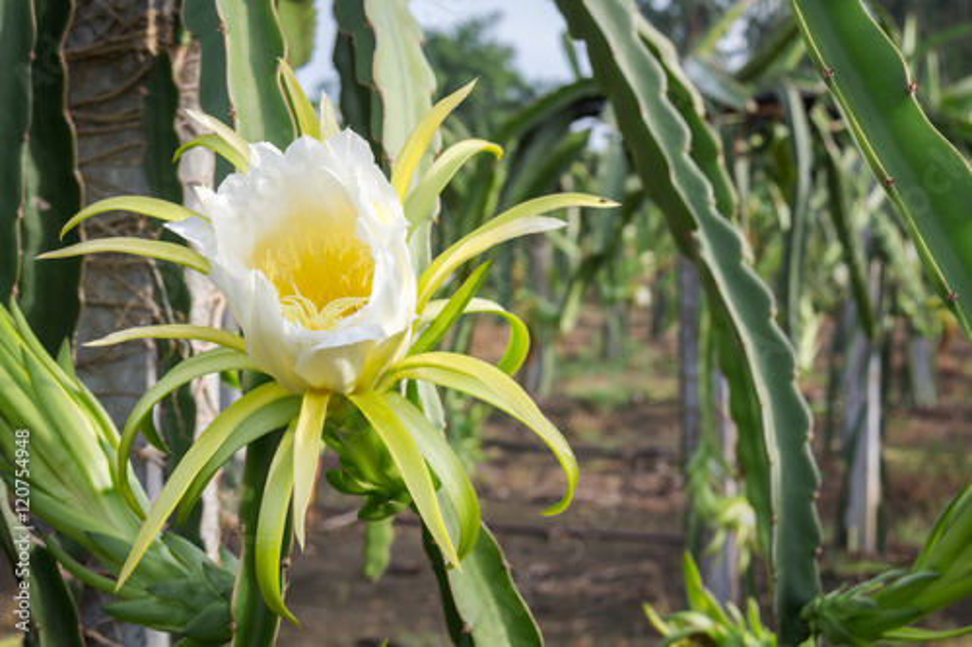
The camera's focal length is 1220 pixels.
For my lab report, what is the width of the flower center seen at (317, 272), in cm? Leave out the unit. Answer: 7.5
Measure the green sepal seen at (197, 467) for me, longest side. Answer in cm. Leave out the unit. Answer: 14.0
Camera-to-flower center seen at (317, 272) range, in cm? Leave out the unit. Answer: 75.8
